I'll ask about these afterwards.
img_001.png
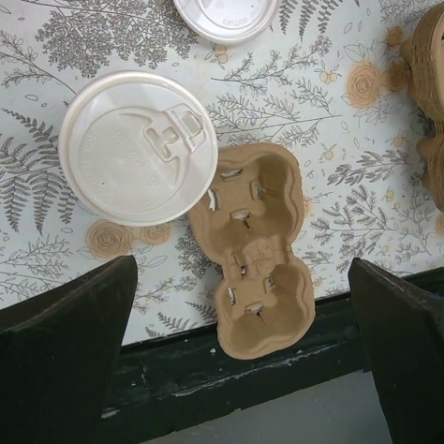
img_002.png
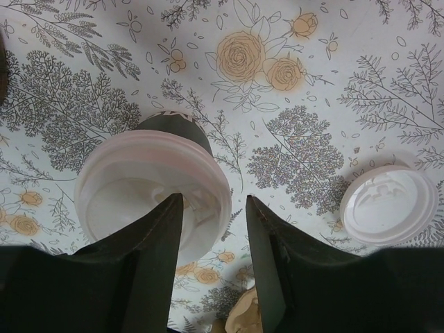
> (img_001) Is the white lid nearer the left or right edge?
Left.
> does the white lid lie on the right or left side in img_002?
Right.
